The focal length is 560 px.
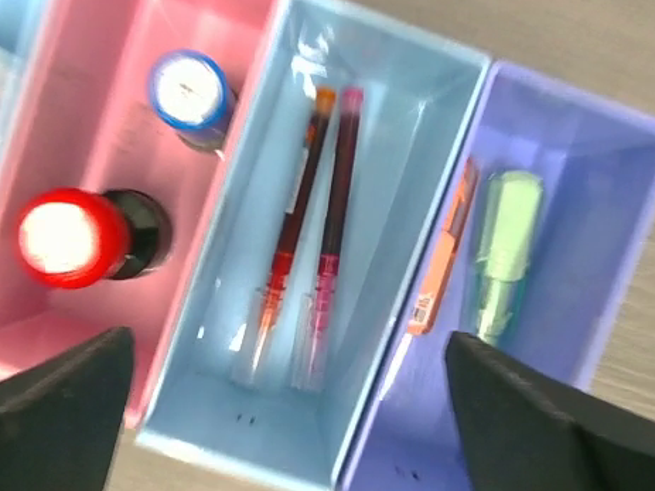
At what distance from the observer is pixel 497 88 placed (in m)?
0.209

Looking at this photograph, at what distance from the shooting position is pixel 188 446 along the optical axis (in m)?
0.192

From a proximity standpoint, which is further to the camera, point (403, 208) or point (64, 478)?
point (403, 208)

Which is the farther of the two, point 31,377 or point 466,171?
point 466,171

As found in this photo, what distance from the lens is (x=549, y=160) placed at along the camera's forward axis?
269 mm

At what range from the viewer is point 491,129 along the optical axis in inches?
10.39

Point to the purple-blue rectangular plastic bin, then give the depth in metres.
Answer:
[613,262], 0.212 metres

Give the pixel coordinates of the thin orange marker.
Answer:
(447,227)

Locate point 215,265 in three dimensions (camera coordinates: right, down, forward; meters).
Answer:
(-0.047, 0.008, 0.231)

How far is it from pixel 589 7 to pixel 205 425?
0.255 m

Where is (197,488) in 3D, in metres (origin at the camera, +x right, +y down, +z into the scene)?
(-0.065, 0.122, 0.268)

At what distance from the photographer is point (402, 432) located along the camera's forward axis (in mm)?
271

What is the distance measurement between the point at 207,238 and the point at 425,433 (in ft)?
0.507

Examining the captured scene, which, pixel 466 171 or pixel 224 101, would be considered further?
pixel 466 171

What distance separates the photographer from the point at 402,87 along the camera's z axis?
253mm

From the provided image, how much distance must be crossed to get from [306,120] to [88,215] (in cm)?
11.5

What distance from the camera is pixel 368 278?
0.852 feet

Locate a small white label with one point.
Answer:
[422, 313]

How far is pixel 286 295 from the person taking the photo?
0.262 meters

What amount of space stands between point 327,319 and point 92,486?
0.158 m
